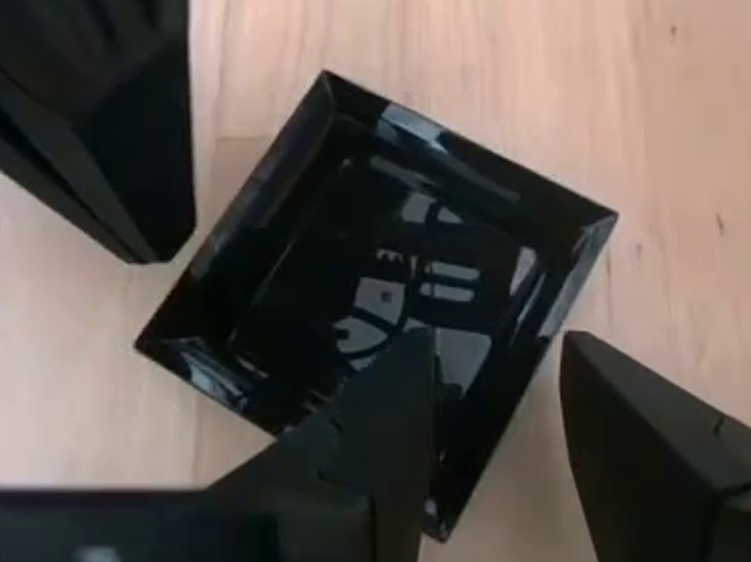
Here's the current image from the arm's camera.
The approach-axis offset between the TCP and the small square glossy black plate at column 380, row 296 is 2.3 centimeters.
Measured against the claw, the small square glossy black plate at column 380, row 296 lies left.
